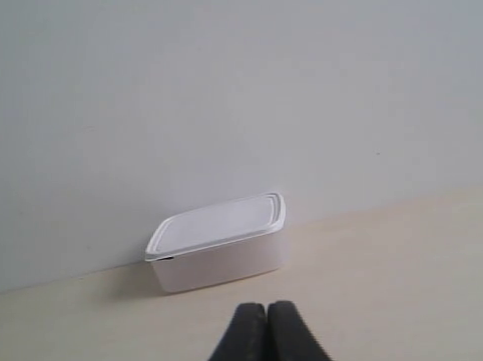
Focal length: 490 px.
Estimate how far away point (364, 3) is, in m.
0.627
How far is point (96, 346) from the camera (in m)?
0.588
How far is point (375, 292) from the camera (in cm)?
53.8
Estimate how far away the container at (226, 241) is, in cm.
62.8
